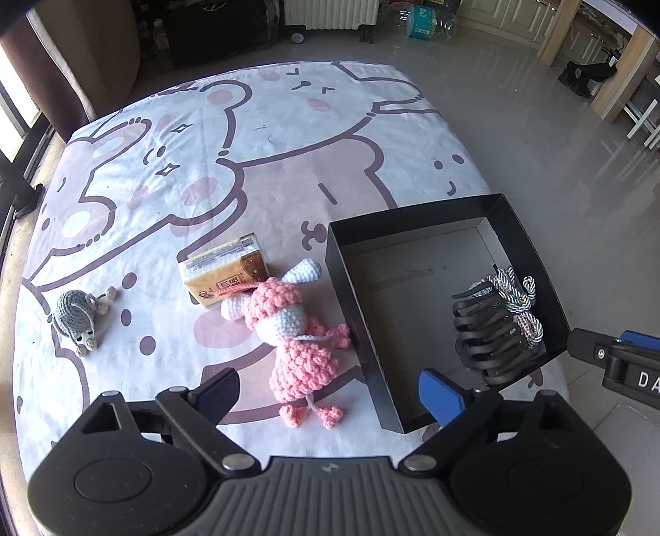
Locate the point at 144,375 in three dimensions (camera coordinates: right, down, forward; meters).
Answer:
(-0.186, 0.074, 0.264)

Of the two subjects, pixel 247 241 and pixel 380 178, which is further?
pixel 380 178

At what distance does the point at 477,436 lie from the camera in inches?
2.81

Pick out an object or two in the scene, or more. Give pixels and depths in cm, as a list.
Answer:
- black open box (363, 330): 23.1 cm
- pink crochet doll (297, 330): 25.1 cm

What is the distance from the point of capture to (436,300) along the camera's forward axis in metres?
0.305

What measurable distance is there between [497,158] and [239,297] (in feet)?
2.409

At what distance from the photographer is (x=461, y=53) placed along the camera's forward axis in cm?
92.1

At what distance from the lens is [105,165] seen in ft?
1.209

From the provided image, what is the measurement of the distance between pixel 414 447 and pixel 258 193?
1.060 feet

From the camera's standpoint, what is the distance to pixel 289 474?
0.186ft

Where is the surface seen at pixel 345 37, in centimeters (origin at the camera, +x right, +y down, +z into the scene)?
(6.4, -104.6, 88.0)

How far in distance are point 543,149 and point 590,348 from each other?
914 millimetres

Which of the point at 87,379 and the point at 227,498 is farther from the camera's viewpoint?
the point at 87,379

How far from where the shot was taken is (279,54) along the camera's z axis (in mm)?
799

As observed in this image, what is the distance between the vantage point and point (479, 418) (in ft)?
0.252

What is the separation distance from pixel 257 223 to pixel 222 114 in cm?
24.2

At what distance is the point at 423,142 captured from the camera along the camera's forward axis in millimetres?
395

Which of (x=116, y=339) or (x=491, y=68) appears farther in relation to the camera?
(x=491, y=68)
